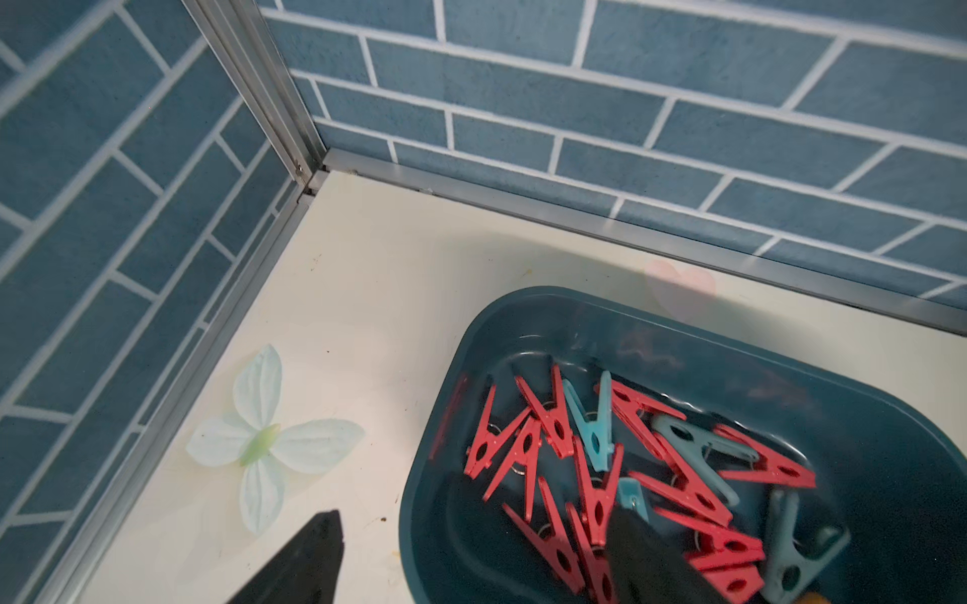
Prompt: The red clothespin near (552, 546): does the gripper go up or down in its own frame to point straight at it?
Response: Down

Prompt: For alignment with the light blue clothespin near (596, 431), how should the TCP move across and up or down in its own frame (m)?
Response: 0.079 m to the right, then 0.070 m down

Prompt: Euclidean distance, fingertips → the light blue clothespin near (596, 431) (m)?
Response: Approximately 0.148 m

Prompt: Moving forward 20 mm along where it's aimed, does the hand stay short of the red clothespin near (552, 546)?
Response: Yes

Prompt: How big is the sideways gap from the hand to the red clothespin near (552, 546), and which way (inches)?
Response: 1.8 in to the right

